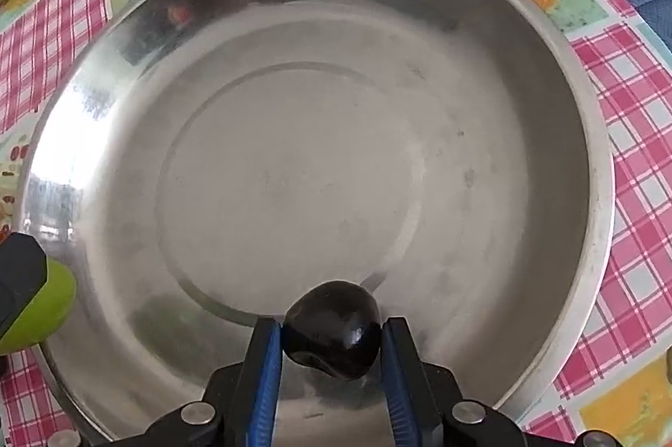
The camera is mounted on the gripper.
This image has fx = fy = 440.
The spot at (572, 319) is 3.2cm above the work surface.
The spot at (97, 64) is 2.5cm above the work surface.
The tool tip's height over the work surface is 1.9cm.
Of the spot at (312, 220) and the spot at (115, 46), the spot at (115, 46) is higher.
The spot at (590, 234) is 3.3cm above the work surface.
